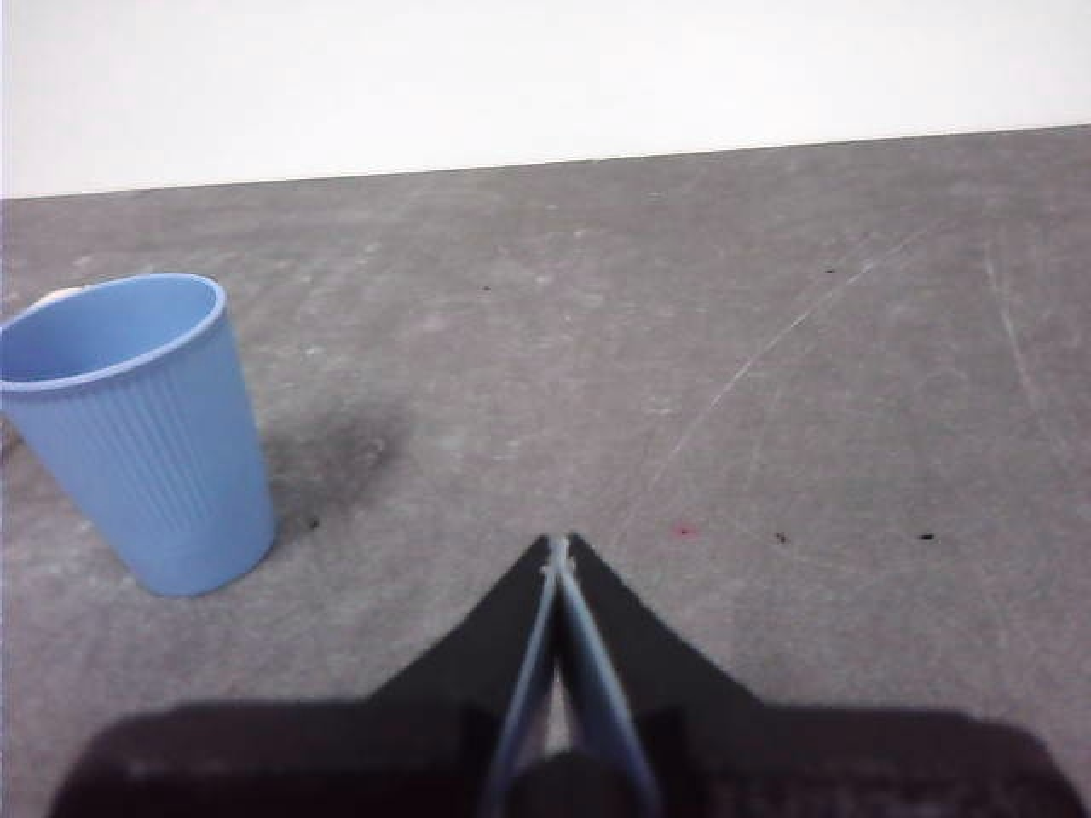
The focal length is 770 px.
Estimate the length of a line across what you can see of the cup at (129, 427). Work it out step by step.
Physical size ≈ 12.1 cm
Opposite edges: (98, 286), (167, 593)
Apparent size = √((167 - 98)² + (593 - 286)²) = 315 px
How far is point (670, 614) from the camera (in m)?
0.269
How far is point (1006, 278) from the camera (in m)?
0.444
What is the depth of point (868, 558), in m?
0.280
